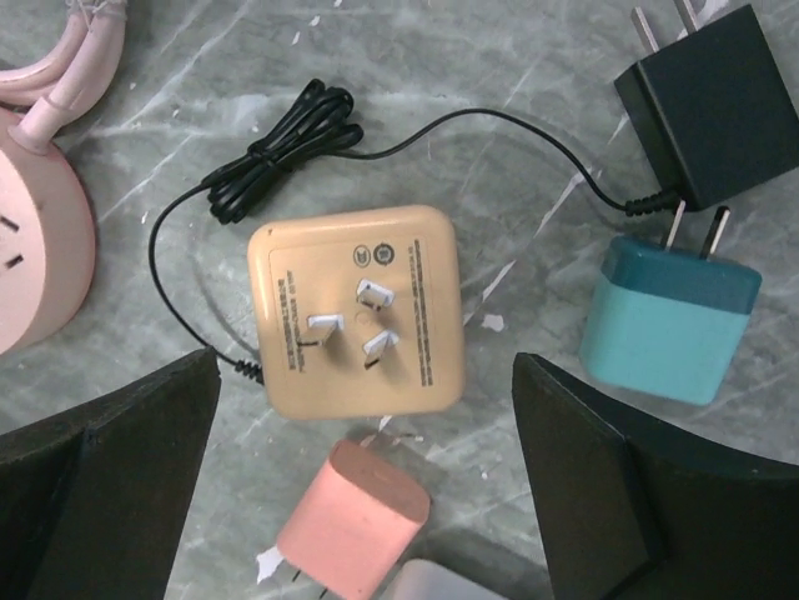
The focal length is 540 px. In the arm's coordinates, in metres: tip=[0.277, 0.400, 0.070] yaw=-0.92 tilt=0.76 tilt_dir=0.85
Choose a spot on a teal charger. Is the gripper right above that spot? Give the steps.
Teal charger: at (669, 319)
Spot straight below the gripper: (365, 365)
Offset right in the image: about 0.087 m
Offset up in the image: about 0.010 m
Image right, in the arm's axes = (cos(yaw), sin(yaw)) = (cos(-0.92), sin(-0.92)) = (0.606, -0.796)
Image up, in the arm's axes = (-sin(yaw), cos(yaw)) = (0.796, 0.606)
Move = offset right * image right + offset up * image up = 0.087 * (0.606, -0.796) + 0.010 * (0.796, 0.606) = (0.061, -0.063) m
New position = tip + move = (0.277, 0.400) + (0.061, -0.063) = (0.338, 0.337) m
Length of the move = sqrt(0.061^2 + (-0.063)^2) = 0.088 m
Lined up (within 0.02 m)? 0.088 >= 0.02, so no
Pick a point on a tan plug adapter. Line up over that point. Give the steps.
Tan plug adapter: at (357, 310)
Spot straight below the gripper: (365, 365)
Offset right in the image: about -0.001 m
Offset up in the image: about 0.016 m
Image right, in the arm's axes = (cos(yaw), sin(yaw)) = (cos(-0.92), sin(-0.92)) = (0.606, -0.796)
Image up, in the arm's axes = (-sin(yaw), cos(yaw)) = (0.796, 0.606)
Move = offset right * image right + offset up * image up = -0.001 * (0.606, -0.796) + 0.016 * (0.796, 0.606) = (0.012, 0.010) m
New position = tip + move = (0.277, 0.400) + (0.012, 0.010) = (0.289, 0.410) m
Length of the move = sqrt(0.012^2 + 0.010^2) = 0.016 m
Lined up to begin with (within 0.02 m)? 0.016 < 0.02, so yes
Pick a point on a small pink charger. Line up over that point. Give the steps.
Small pink charger: at (352, 518)
Spot straight below the gripper: (365, 365)
Offset right in the image: about -0.013 m
Offset up in the image: about -0.065 m
Image right, in the arm's axes = (cos(yaw), sin(yaw)) = (cos(-0.92), sin(-0.92)) = (0.606, -0.796)
Image up, in the arm's axes = (-sin(yaw), cos(yaw)) = (0.796, 0.606)
Move = offset right * image right + offset up * image up = -0.013 * (0.606, -0.796) + (-0.065) * (0.796, 0.606) = (-0.060, -0.029) m
New position = tip + move = (0.277, 0.400) + (-0.060, -0.029) = (0.217, 0.371) m
Length of the move = sqrt((-0.060)^2 + (-0.029)^2) = 0.067 m
Lined up to begin with (within 0.02 m)? 0.067 >= 0.02, so no
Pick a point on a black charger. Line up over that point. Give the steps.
Black charger: at (715, 106)
Spot straight below the gripper: (365, 365)
Offset right in the image: about 0.097 m
Offset up in the image: about 0.072 m
Image right, in the arm's axes = (cos(yaw), sin(yaw)) = (cos(-0.92), sin(-0.92)) = (0.606, -0.796)
Image up, in the arm's axes = (-sin(yaw), cos(yaw)) = (0.796, 0.606)
Move = offset right * image right + offset up * image up = 0.097 * (0.606, -0.796) + 0.072 * (0.796, 0.606) = (0.116, -0.034) m
New position = tip + move = (0.277, 0.400) + (0.116, -0.034) = (0.393, 0.366) m
Length of the move = sqrt(0.116^2 + (-0.034)^2) = 0.121 m
Lined up to begin with (within 0.02 m)? 0.121 >= 0.02, so no
